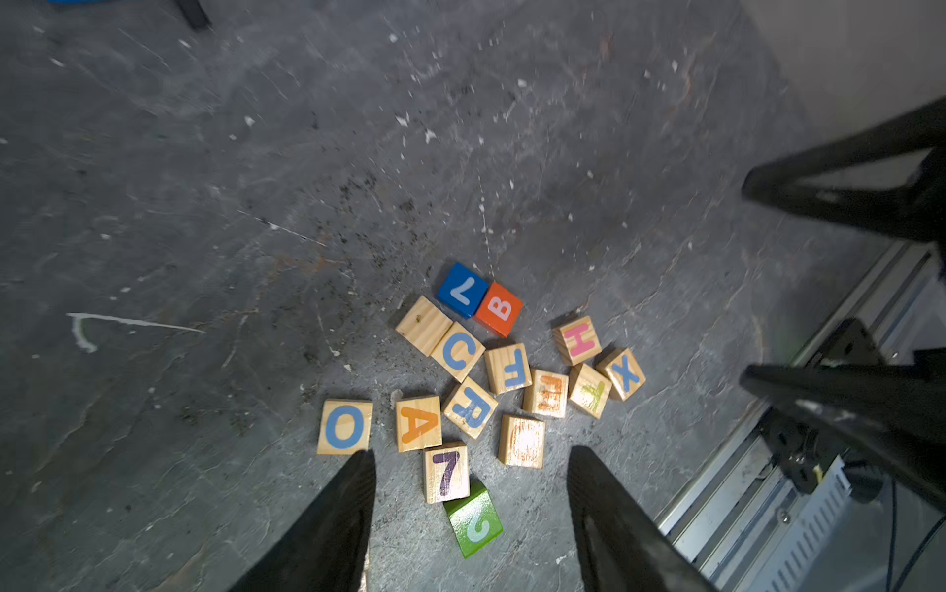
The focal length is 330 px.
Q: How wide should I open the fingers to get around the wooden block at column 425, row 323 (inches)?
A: roughly 1.1 in
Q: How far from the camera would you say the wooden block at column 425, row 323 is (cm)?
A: roughly 23.4 cm
